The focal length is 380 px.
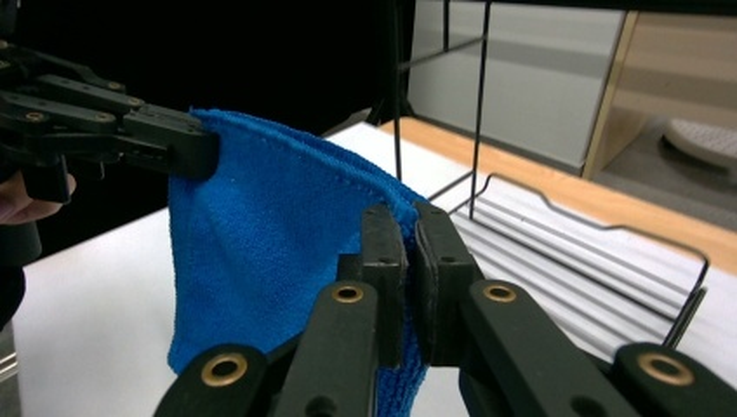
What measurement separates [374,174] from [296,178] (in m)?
0.037

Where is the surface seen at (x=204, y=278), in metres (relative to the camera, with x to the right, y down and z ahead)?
(-0.080, 0.034, 0.183)

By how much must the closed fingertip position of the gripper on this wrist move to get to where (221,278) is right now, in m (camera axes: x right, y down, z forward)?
(-0.077, 0.027, 0.065)

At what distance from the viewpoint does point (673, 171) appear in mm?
1476

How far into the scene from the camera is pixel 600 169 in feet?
5.014

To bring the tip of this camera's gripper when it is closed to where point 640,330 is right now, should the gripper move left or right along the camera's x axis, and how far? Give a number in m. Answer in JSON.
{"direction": "right", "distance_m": 0.204}

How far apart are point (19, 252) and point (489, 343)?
268 millimetres

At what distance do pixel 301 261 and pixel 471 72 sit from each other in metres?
1.631

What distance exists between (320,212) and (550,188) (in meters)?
0.427

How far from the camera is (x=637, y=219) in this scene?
0.421 m

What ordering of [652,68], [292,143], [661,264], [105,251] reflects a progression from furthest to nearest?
1. [652,68]
2. [105,251]
3. [661,264]
4. [292,143]

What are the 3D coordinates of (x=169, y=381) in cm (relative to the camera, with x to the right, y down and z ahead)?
(-15.5, 13.6, 29.3)

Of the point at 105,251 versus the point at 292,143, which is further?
the point at 105,251

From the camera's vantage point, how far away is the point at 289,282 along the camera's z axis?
0.491ft

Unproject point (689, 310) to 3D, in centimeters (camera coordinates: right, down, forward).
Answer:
(24.0, 7.6, 28.0)

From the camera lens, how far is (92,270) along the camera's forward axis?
0.403 metres

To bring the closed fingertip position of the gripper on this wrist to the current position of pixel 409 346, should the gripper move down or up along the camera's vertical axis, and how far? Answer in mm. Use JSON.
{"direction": "down", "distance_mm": 26}

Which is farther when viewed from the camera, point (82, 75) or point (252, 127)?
point (82, 75)

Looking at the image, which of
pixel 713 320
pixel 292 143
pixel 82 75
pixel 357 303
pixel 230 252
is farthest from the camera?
pixel 713 320

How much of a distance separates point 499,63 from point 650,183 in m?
0.735

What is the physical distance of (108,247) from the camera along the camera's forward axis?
0.431m

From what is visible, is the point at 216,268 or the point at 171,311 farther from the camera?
the point at 171,311

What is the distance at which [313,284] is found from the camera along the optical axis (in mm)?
138

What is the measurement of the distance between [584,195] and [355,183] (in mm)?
437

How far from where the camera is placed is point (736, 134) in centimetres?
142.5

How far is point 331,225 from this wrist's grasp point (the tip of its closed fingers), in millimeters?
28

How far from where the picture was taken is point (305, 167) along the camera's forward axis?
0.140 metres
